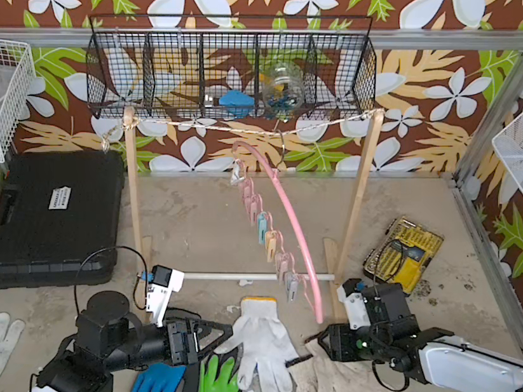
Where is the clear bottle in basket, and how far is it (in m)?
(286, 77), 0.939 m
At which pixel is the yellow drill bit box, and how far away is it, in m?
(398, 258), 1.036 m
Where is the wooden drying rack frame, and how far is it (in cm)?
(339, 268), 96.9 cm
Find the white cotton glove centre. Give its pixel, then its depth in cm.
(264, 347), 92.2 cm
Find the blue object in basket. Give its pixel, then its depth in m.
(237, 103), 0.960 m
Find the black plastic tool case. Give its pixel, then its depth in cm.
(55, 223), 104.2 cm
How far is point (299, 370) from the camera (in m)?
0.881
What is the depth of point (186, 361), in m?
0.659
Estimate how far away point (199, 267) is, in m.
1.052
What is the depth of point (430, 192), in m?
1.227
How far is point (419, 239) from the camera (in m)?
1.070
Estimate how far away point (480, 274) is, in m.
1.049
